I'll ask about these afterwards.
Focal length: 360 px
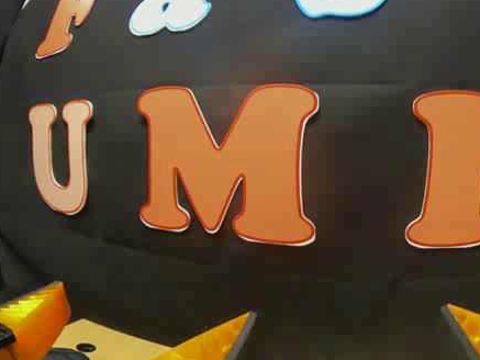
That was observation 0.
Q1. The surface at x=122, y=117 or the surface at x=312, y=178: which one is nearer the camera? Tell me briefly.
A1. The surface at x=312, y=178, by the look of it.

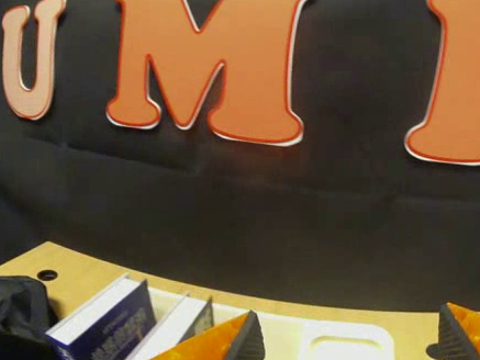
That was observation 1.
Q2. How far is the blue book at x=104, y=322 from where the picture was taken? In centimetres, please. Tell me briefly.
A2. Around 29.9 centimeters.

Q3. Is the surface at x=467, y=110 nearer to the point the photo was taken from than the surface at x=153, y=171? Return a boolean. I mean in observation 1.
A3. true

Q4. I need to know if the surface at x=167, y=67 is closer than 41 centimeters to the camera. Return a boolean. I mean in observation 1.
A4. false

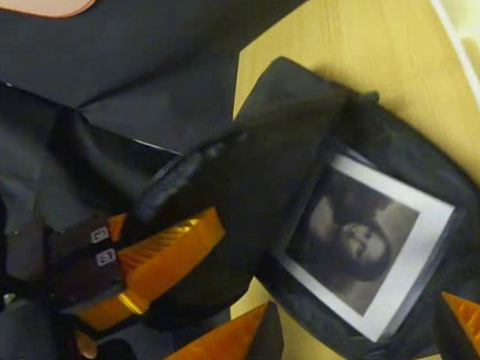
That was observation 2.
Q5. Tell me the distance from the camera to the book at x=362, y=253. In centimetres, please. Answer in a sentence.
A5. Its depth is about 35.9 centimeters.

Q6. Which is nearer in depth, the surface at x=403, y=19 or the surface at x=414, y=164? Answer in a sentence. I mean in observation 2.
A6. It looks like the surface at x=414, y=164 is nearer.

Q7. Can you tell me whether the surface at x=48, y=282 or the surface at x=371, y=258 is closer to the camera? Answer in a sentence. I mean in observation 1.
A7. That's the surface at x=371, y=258.

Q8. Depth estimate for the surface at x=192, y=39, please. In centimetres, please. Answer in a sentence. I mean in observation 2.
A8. Its depth is about 69.9 centimeters.

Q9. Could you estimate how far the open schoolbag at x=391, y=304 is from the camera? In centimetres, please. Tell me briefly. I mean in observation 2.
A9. 32.1 centimeters.

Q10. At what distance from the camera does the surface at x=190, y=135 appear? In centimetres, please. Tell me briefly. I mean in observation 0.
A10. Approximately 64.2 centimeters.

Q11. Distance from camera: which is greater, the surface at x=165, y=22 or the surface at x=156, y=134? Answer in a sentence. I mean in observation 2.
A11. The surface at x=156, y=134 is further.

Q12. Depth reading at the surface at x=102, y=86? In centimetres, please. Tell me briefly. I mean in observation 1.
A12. 59.8 centimeters from the camera.

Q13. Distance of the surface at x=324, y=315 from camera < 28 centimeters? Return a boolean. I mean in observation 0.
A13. false

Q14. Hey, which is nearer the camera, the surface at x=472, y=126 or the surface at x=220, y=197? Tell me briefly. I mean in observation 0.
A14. Going with the surface at x=472, y=126.

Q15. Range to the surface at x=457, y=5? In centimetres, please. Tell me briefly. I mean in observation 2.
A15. Around 26.1 centimeters.

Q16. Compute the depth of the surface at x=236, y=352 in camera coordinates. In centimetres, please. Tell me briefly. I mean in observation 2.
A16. Estimated at 11.3 centimeters.

